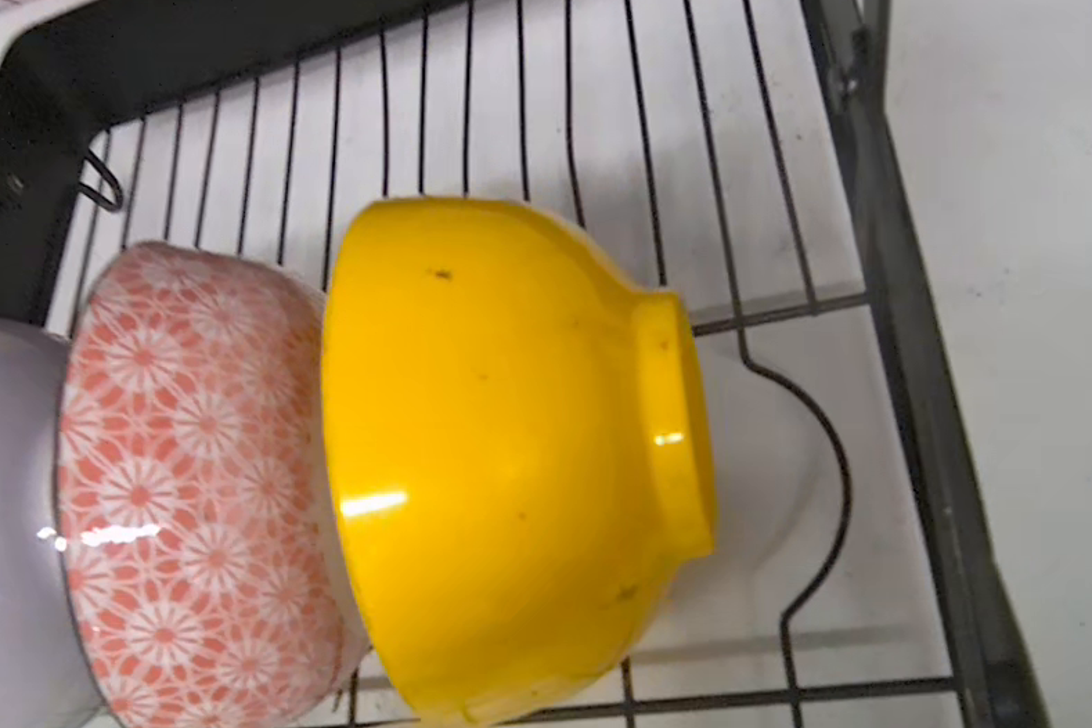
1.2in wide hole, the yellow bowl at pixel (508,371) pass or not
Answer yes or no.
No.
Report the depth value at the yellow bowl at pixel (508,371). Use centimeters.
16.2cm.
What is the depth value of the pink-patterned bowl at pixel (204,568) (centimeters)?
17.8cm.
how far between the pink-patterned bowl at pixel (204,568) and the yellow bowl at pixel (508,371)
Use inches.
2.7in.
